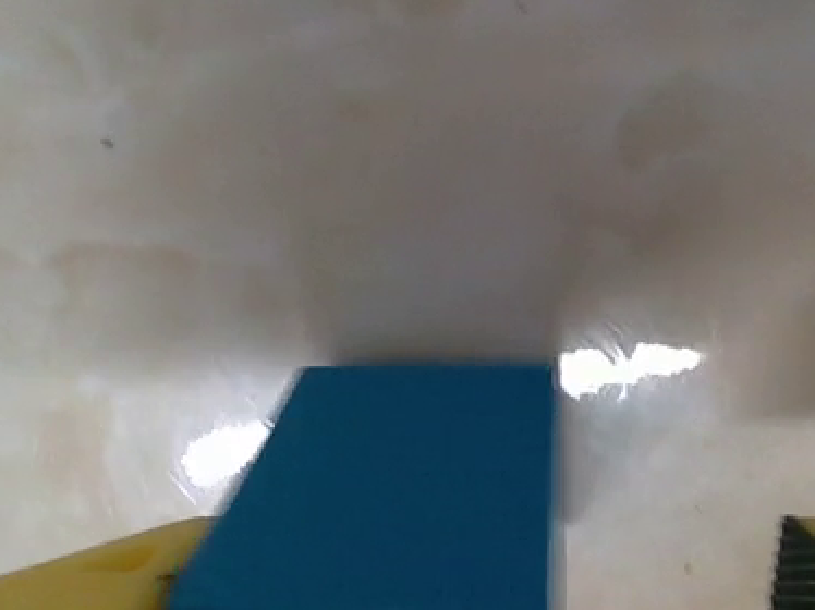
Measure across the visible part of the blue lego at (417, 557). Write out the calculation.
Actual size ≈ 3.2 cm
Edge pixels: (192, 557), (556, 557)
Size in pixels = 556 - 192 = 364 px
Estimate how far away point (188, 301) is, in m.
0.107
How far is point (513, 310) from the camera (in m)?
0.104
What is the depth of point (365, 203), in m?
0.100
